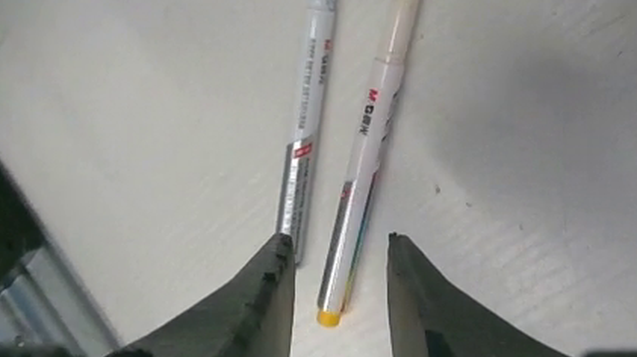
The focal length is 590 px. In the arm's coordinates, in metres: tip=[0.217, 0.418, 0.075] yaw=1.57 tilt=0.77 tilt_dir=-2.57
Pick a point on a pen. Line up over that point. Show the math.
Pen: at (391, 59)
Spot straight below the gripper: (419, 193)
Offset right in the image ~ -0.011 m
Offset up in the image ~ 0.044 m
Image right, in the arm's axes = (cos(yaw), sin(yaw)) = (cos(1.57), sin(1.57)) = (0.001, 1.000)
Image up, in the arm's axes = (-sin(yaw), cos(yaw)) = (-1.000, 0.001)
Move = offset right * image right + offset up * image up = -0.011 * (0.001, 1.000) + 0.044 * (-1.000, 0.001) = (-0.044, -0.011) m
Goal = tip + move = (0.217, 0.418) + (-0.044, -0.011) = (0.173, 0.407) m
Distance to move = sqrt((-0.044)**2 + (-0.011)**2) = 0.045 m
Lined up before moving (within 0.02 m)? 0.045 >= 0.02, so no
